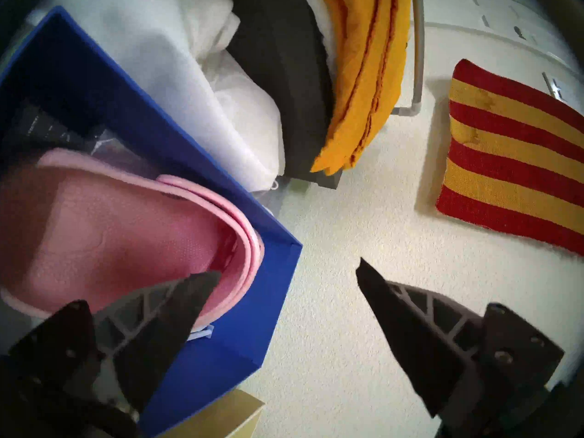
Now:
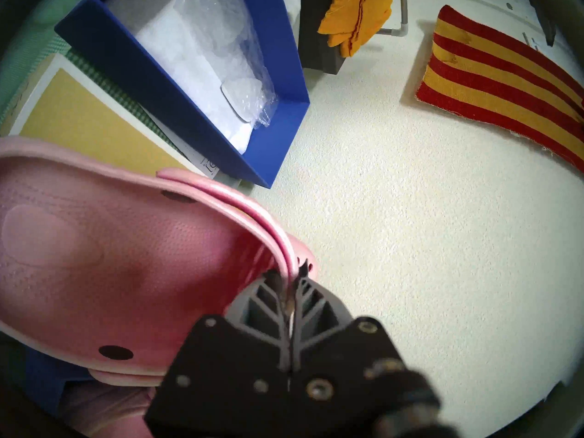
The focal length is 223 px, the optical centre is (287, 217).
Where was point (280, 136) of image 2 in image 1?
[273, 285]
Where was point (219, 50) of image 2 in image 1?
hidden
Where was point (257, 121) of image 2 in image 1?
hidden
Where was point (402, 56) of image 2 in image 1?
[412, 138]
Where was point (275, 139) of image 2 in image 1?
[268, 290]
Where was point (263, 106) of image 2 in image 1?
hidden
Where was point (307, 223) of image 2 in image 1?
[314, 378]
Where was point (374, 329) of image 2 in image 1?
on the gripper
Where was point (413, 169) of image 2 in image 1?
hidden
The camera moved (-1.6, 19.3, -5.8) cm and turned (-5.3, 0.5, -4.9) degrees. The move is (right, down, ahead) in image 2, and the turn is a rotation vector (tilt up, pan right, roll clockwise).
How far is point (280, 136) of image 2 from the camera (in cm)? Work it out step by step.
Same point in image 1: (273, 285)
Lens distortion: small
With the camera's turn undone = (273, 285) rotated by (5.3, -0.5, 4.9) degrees = (267, 262)
Parallax in y = 262 - 136 = 126 px
Pixels from centre = 262 - 217 = 45 px
Depth = (focal length · move down - pixels from centre · move ahead) / parallax = (223 · 19.3 - 45 · (-5.8)) / 126 = (4303.9 - (-261)) / 126 = 4564.9 / 126 = 36.2 cm
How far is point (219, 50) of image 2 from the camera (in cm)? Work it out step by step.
Same point in image 1: hidden, so can't triangulate
Estimated depth ≈ 24.6 cm
